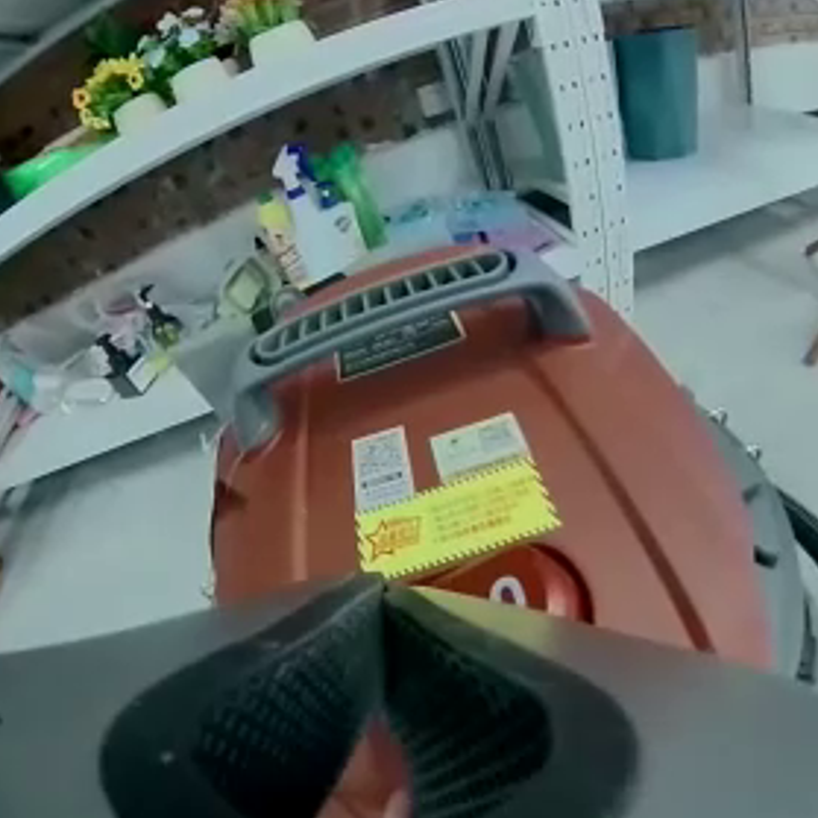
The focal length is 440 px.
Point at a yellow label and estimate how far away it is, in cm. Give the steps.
Pixel: (502, 508)
Edges: (361, 557), (546, 490)
Apparent span = sqrt((546 - 361)^2 + (557 - 490)^2) = 197 px
Real span: about 6.1 cm
Depth = focal length * real span / apparent span = 440 * 6.1 / 197 = 13.6 cm
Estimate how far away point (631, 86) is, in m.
0.804
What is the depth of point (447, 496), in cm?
13.9
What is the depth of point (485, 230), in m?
0.768
